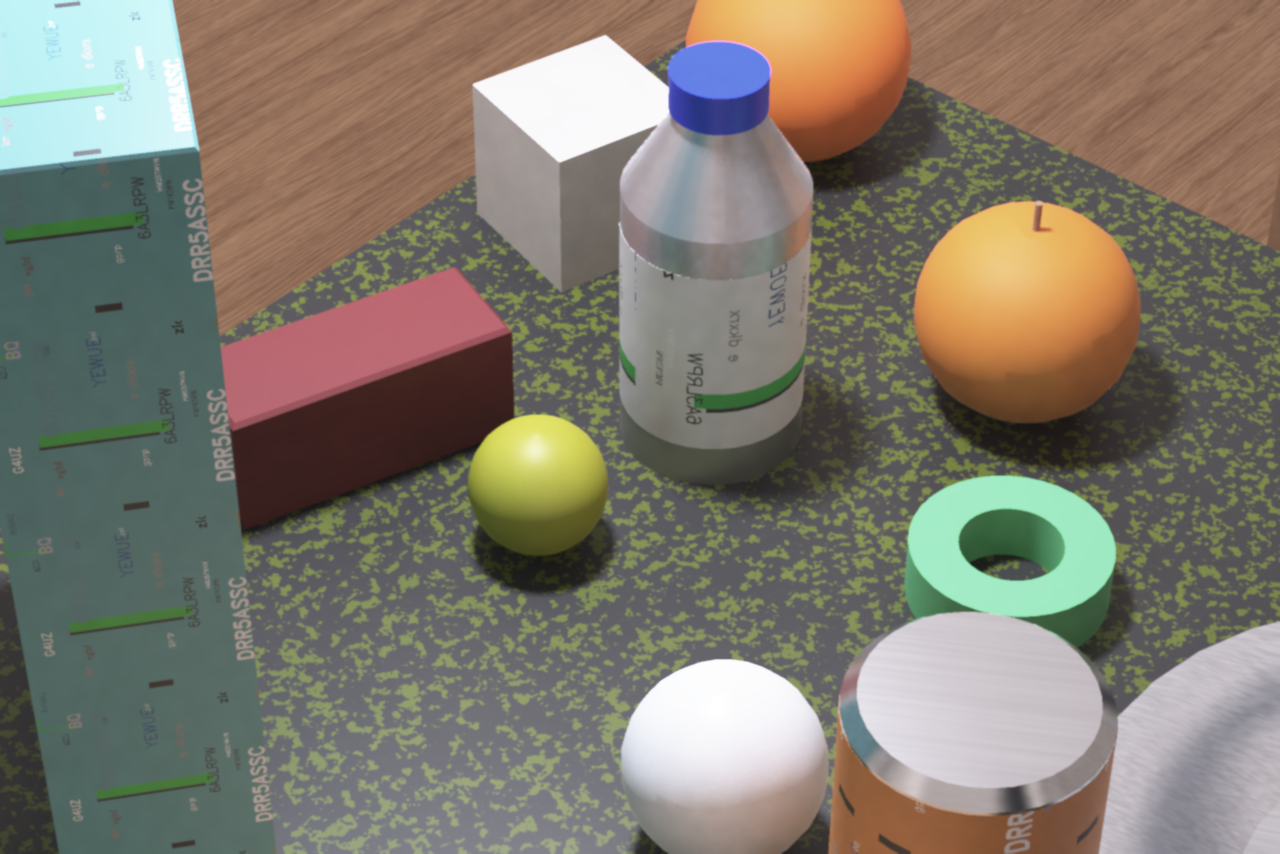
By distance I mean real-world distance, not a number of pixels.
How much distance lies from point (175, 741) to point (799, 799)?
178mm

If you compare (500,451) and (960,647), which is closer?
(960,647)

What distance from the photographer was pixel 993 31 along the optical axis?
2.800 meters

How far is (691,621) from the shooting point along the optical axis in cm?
91.1

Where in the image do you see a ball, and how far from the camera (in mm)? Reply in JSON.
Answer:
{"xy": [724, 761], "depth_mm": 800}

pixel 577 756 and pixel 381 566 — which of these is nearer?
pixel 577 756

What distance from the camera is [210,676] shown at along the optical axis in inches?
27.92

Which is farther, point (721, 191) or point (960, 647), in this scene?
point (721, 191)

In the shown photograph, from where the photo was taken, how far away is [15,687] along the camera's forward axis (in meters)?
0.889

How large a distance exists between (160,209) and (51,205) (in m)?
0.022

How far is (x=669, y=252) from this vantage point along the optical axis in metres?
0.902

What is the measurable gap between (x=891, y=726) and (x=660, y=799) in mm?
114

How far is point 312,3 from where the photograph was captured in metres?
2.831

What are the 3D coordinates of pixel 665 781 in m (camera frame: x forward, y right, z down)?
(0.805, 0.007, 0.094)

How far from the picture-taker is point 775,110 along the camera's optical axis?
3.437ft

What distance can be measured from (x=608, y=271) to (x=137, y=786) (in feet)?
1.177

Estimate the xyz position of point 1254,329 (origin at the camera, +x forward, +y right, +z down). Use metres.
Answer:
(1.018, 0.206, -0.033)

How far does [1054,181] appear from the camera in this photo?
1.082m
